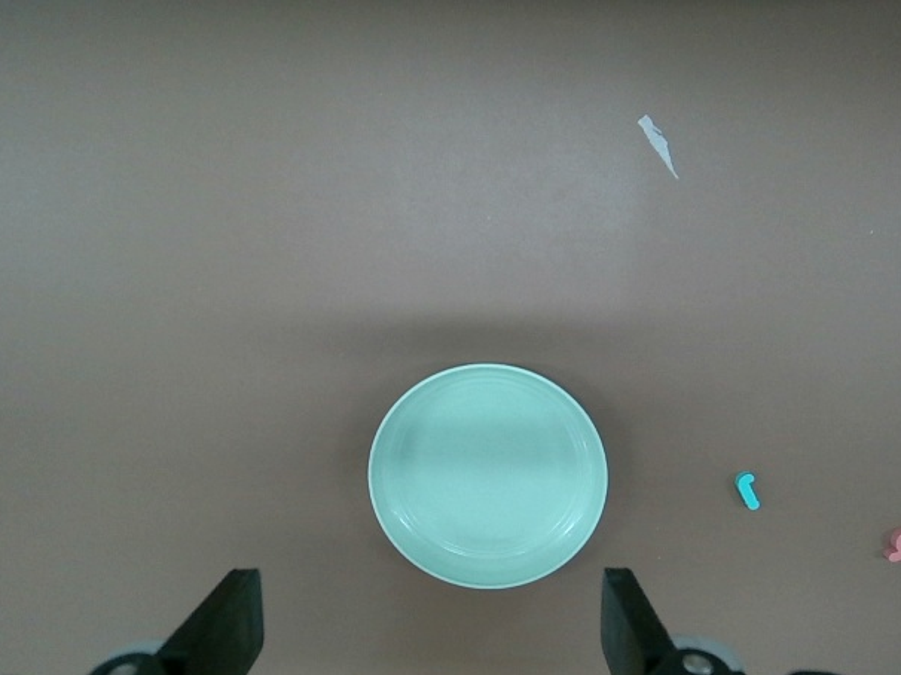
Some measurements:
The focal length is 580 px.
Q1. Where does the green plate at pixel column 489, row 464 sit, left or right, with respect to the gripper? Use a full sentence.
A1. Relative to my fingers, the green plate at pixel column 489, row 464 is on my right.

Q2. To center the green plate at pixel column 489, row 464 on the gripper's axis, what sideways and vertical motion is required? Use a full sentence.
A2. In the tool frame, pointing the fingers straight at the green plate at pixel column 489, row 464 calls for a shift of 3 cm right and 5 cm down.

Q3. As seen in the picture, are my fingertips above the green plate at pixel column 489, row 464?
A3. No.

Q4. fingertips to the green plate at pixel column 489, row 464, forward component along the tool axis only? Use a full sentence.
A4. The approach-axis offset between the TCP and the green plate at pixel column 489, row 464 is 33 cm.

